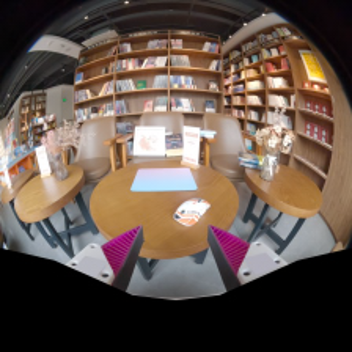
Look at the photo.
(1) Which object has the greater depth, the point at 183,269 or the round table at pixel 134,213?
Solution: The more distant is the point at 183,269.
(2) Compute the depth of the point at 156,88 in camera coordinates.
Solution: Maybe 174.8 cm.
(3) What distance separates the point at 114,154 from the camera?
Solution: Roughly 100.7 cm.
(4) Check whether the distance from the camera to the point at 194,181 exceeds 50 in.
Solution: No.
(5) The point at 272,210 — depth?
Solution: It's 107.8 cm away.
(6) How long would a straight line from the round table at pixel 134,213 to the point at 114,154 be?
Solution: Just about 75.9 cm.
